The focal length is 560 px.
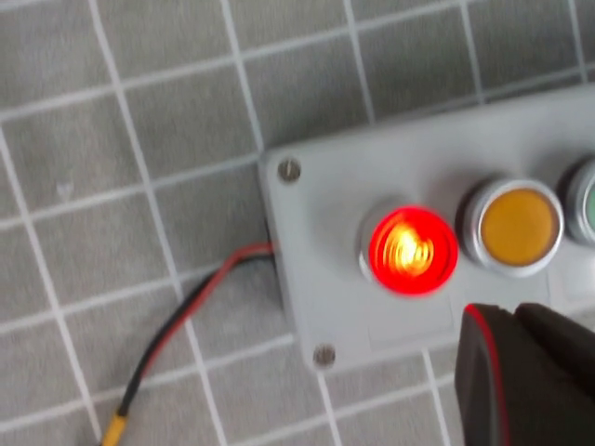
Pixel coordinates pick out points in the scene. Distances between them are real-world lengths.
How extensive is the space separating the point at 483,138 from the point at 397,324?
6.3 cm

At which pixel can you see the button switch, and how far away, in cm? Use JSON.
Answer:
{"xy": [412, 250], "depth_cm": 15.7}

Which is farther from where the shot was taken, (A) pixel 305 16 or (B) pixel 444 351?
(B) pixel 444 351

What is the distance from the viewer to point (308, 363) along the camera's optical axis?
176 millimetres

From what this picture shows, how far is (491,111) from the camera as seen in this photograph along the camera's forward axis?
0.174 meters

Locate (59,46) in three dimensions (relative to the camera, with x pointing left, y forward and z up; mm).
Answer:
(89, 218, 70)

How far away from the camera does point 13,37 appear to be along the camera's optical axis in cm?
21.5

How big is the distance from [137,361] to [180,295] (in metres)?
0.033

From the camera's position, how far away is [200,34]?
224 mm

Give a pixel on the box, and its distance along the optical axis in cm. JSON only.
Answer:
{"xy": [373, 307], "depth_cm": 17.5}

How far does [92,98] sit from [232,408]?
0.456ft

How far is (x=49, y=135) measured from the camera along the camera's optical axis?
8.69 inches

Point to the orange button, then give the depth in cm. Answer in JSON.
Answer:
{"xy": [518, 227], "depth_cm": 16.5}

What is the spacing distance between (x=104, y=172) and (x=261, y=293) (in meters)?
0.080

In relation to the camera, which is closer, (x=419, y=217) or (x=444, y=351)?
(x=419, y=217)

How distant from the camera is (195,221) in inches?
9.10

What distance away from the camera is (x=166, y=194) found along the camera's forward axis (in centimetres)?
22.9

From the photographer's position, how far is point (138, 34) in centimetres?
22.1

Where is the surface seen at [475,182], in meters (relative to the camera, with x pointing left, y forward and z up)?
(-0.056, 0.172, 0.015)

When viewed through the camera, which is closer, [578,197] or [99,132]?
[578,197]
